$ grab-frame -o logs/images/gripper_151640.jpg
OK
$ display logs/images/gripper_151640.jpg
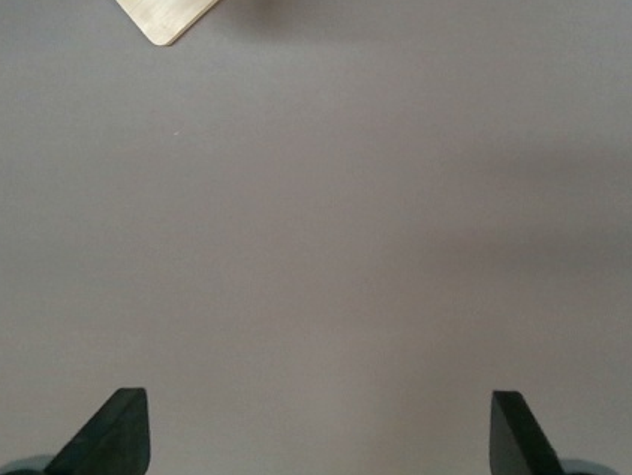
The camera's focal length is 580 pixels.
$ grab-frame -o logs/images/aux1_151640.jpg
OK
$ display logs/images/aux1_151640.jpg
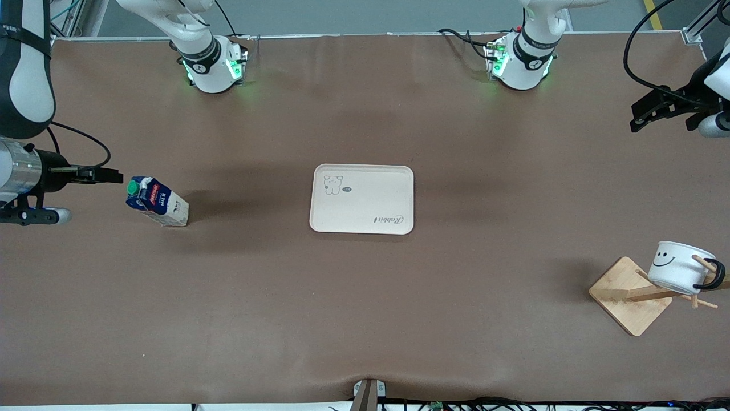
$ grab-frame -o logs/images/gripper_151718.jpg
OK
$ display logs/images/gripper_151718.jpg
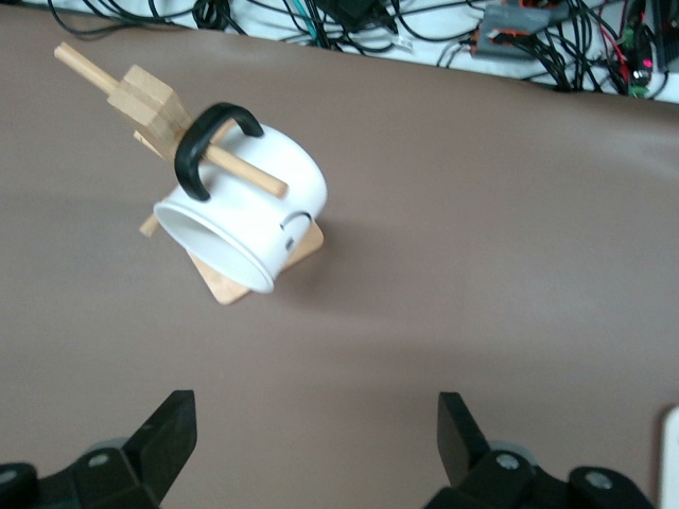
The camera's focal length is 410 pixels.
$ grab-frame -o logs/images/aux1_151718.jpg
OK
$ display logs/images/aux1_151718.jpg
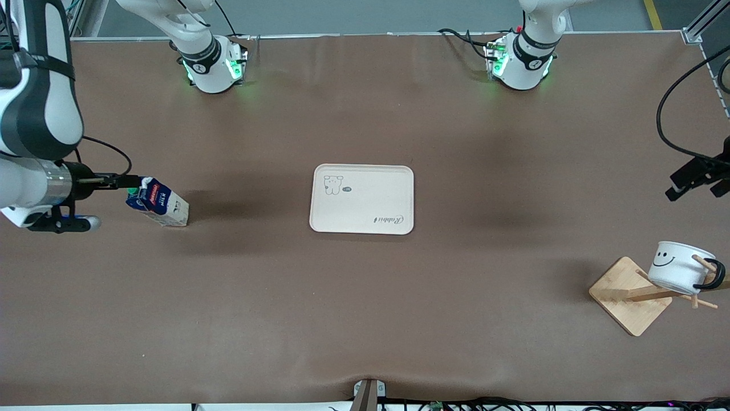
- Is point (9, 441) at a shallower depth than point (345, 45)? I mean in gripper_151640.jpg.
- No
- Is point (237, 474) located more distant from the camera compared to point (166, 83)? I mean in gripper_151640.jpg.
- Yes
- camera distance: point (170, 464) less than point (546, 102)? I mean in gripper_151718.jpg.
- Yes
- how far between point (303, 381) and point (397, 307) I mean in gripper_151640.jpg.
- Approximately 142mm
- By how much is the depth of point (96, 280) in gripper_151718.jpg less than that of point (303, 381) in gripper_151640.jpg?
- 162mm
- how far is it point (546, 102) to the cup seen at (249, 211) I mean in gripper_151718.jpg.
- Approximately 537mm
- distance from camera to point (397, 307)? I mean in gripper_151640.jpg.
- Approximately 653mm
